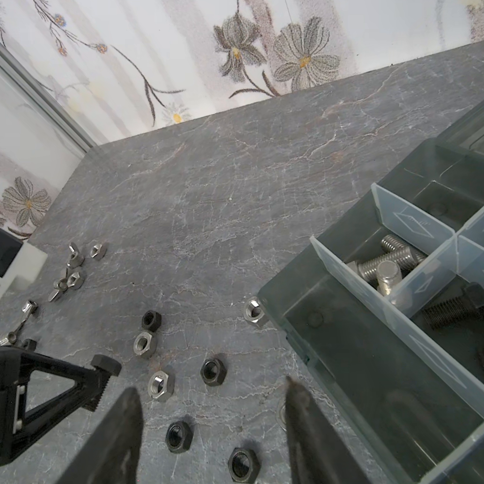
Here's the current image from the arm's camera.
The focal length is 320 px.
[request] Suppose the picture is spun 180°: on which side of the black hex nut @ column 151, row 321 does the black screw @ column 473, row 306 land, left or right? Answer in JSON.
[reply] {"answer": "left"}
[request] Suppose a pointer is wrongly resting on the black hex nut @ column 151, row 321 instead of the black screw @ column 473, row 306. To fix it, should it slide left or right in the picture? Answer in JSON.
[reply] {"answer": "right"}
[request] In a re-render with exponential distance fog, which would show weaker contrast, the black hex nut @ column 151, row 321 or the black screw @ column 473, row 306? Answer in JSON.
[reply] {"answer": "the black hex nut"}
